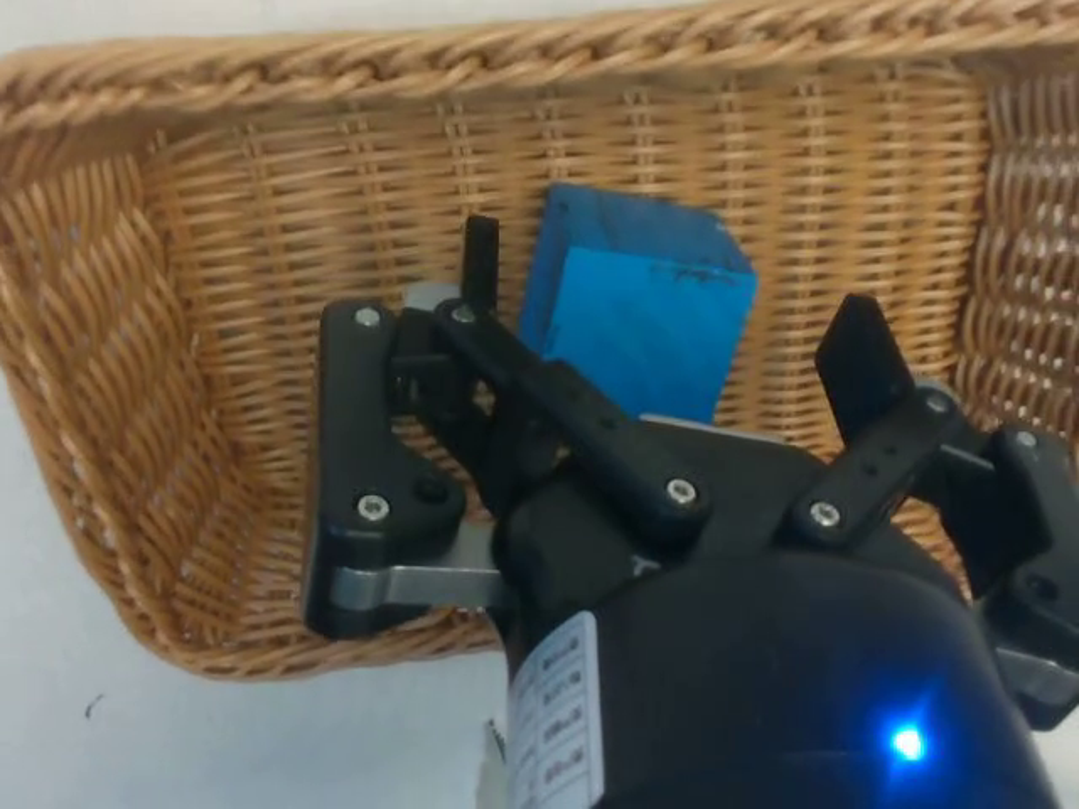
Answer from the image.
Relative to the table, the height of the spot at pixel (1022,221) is 2.0 cm.
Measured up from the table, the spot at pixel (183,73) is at 6.6 cm.
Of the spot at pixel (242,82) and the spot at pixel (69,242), the spot at pixel (69,242) is lower.
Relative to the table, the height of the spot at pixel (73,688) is 0.0 cm.
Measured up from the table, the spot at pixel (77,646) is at 0.0 cm.
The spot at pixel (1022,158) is 1.7 cm above the table.
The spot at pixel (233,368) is 1.6 cm above the table.
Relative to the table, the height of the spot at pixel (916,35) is 6.4 cm.
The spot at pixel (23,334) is 6.4 cm above the table.
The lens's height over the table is 29.2 cm.
